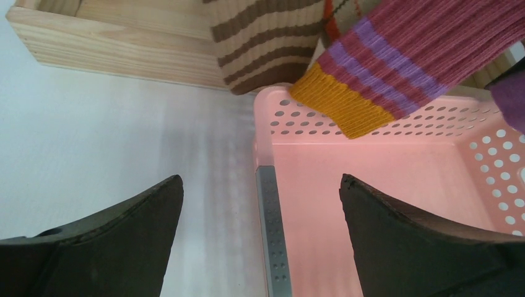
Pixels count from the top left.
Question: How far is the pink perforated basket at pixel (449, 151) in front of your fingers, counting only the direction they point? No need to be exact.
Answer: The forward offset of the pink perforated basket at pixel (449, 151) from the gripper's fingertips along the approach axis is 13 centimeters.

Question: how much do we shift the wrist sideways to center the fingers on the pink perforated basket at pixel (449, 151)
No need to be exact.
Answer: The arm's lateral step to align the jaws with the pink perforated basket at pixel (449, 151) is 24 centimeters to the right.

